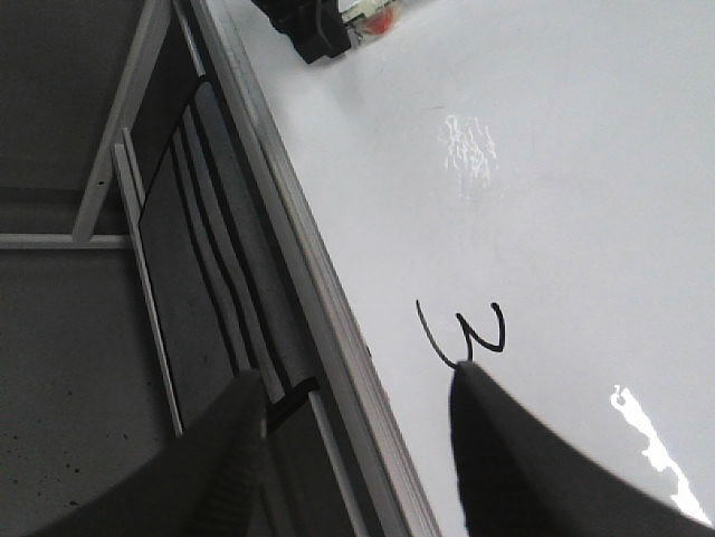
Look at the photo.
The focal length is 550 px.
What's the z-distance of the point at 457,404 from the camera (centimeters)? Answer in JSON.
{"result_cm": 10.7}
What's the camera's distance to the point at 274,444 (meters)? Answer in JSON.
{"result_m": 0.547}
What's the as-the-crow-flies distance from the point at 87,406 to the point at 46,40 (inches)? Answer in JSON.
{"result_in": 25.6}
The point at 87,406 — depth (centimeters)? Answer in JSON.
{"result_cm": 105.3}
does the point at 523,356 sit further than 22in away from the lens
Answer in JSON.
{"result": false}
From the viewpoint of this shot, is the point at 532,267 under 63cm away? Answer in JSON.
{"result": true}
